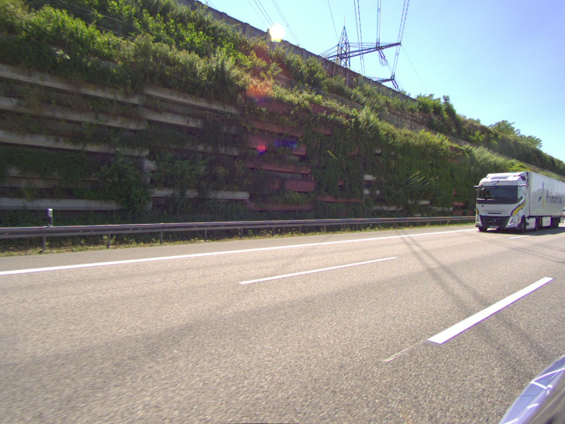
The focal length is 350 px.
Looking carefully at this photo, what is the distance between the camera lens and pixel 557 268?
9123 millimetres

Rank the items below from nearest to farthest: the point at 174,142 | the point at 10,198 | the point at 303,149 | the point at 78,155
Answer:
the point at 10,198
the point at 78,155
the point at 174,142
the point at 303,149

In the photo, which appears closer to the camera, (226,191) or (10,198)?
(10,198)

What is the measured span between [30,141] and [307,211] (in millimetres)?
15438

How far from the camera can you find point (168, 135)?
55.8 feet

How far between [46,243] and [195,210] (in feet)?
23.2

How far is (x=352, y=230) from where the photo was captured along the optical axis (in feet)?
69.3

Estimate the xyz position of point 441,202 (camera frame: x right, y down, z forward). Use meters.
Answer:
(16.64, -0.98, 38.03)

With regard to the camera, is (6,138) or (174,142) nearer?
(6,138)

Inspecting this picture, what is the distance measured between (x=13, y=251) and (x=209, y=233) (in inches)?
320

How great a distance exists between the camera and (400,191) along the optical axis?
31137mm

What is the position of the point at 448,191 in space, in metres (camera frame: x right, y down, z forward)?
(18.32, -2.20, 39.94)

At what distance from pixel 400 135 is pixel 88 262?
101ft

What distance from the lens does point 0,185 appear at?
13.0 metres

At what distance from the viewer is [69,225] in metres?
10.9

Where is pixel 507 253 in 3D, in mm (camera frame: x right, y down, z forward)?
(7385, 1302, 12044)

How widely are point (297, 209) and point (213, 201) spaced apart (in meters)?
5.92

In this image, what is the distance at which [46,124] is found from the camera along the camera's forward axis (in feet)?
44.2

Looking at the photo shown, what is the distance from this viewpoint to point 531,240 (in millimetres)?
16947

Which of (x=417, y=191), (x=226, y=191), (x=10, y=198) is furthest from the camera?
(x=417, y=191)

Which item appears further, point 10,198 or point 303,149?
point 303,149

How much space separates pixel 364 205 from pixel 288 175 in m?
7.69

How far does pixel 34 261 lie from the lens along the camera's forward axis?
8.63m
